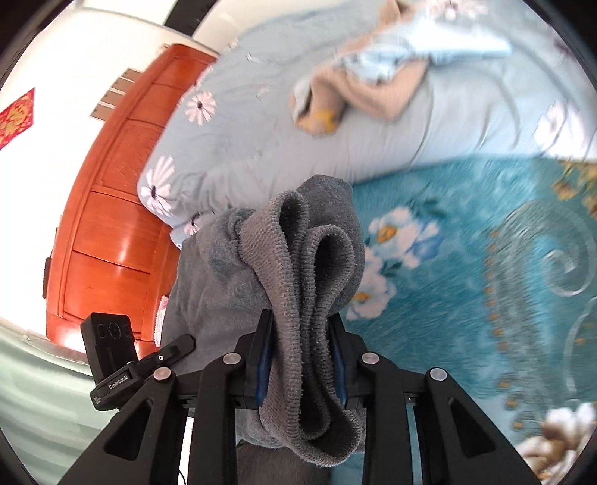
Q: How far into the scene is the spot at (166, 170), counting from the camera?
[a] 60.8cm
[b] 30.8cm
A: [a] 60.8cm
Q: How far into the scene is the spot at (249, 337), counting from the camera?
[a] 9.8cm
[b] 15.8cm
[c] 6.1cm
A: [a] 9.8cm
Q: How far into the scene is the spot at (119, 203), counting from the camera?
[a] 566.3cm
[b] 66.8cm
[c] 277.7cm
[d] 136.2cm
A: [b] 66.8cm
Q: How far into the scene is the spot at (196, 393), counting from the camera?
[a] 3.2cm
[b] 6.5cm
[c] 13.3cm
[d] 1.6cm
A: [b] 6.5cm
Q: How far into the scene is the spot at (246, 354), counting from the camera?
[a] 8.6cm
[b] 6.0cm
[c] 4.1cm
A: [a] 8.6cm
Q: How far into the scene is the spot at (115, 213), counting from the camera?
[a] 65.6cm
[b] 24.5cm
[c] 40.1cm
[d] 107.4cm
A: [a] 65.6cm
Q: Looking at this photo, what's the depth of the spot at (293, 379)?
[a] 8.7cm
[b] 13.1cm
A: [a] 8.7cm
